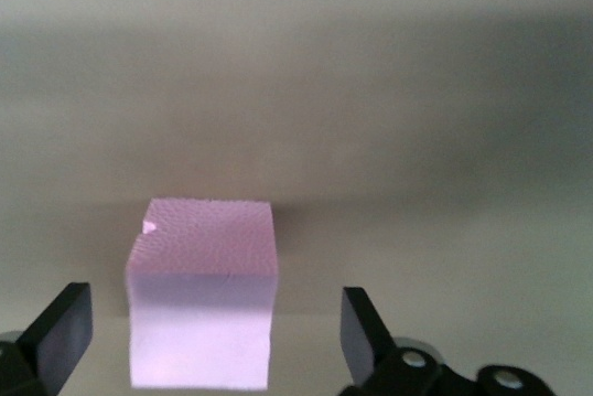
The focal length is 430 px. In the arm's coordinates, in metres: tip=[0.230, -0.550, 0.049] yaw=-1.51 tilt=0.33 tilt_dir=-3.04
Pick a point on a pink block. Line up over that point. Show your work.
Pink block: at (204, 302)
Going straight down, the gripper lands at: (217, 300)
Gap right in the image ≈ -0.005 m
Gap up in the image ≈ -0.001 m
Image right, in the arm's axes = (cos(yaw), sin(yaw)) = (cos(-1.51), sin(-1.51)) = (0.061, -0.998)
Image up, in the arm's axes = (-sin(yaw), cos(yaw)) = (0.998, 0.061)
Move = gap right * image right + gap up * image up = -0.005 * (0.061, -0.998) + (-0.001) * (0.998, 0.061) = (-0.001, 0.005) m
Goal = tip + move = (0.230, -0.550) + (-0.001, 0.005) = (0.229, -0.545) m
Length of the move = sqrt((-0.001)^2 + 0.005^2) = 0.005 m
Lined up to begin with (within 0.02 m)? 0.005 < 0.02, so yes
